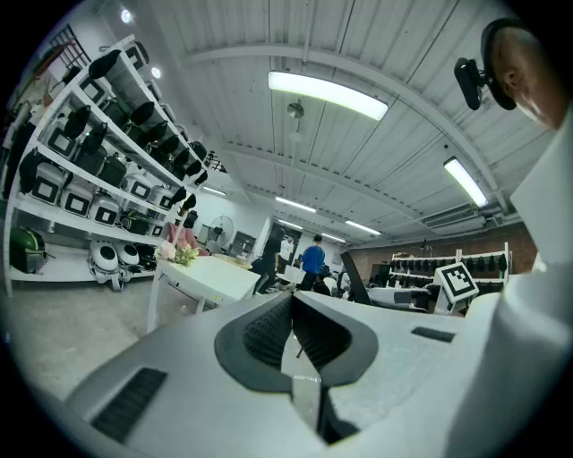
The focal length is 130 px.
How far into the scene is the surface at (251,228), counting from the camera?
Roughly 5.05 m.

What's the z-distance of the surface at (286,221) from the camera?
Its depth is about 5.12 m.

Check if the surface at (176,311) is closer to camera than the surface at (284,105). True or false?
True

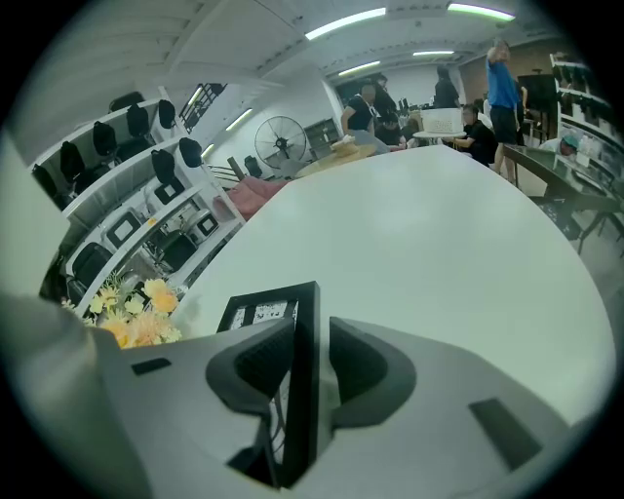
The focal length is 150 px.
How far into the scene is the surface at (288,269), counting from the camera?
Roughly 0.20 m.

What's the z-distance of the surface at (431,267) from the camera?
Its depth is about 0.11 m.

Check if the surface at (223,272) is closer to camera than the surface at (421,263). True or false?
False

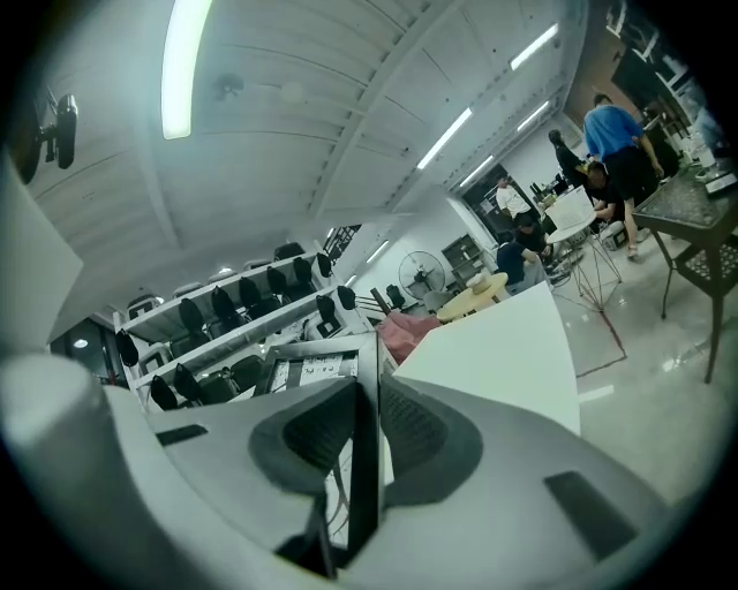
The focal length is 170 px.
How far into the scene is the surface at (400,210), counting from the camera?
Roughly 4.19 m.

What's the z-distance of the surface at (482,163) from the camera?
Its depth is about 3.36 m.

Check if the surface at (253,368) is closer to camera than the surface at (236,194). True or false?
True

